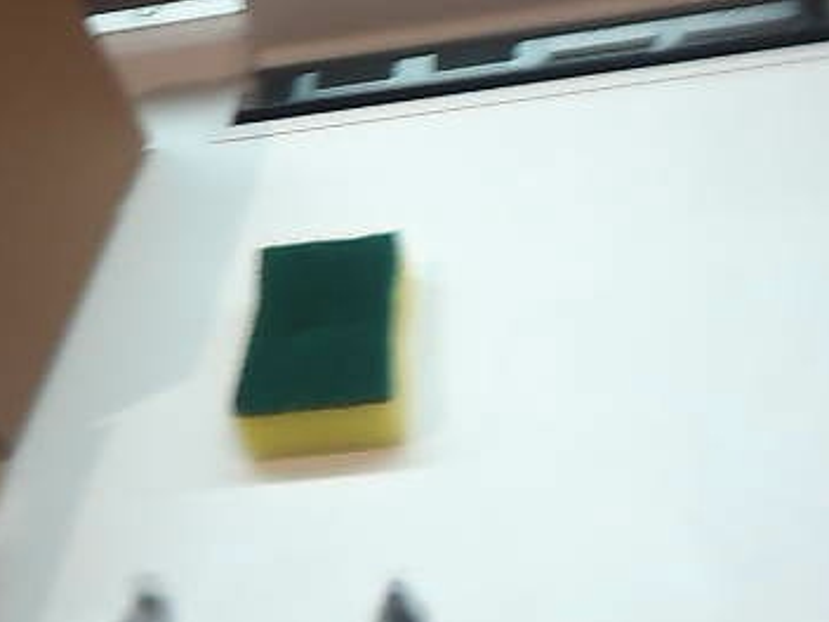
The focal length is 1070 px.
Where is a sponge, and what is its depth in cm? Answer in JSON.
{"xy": [323, 373], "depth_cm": 44.4}
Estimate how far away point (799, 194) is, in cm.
50.8
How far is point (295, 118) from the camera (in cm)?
65.5
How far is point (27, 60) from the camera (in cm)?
53.8
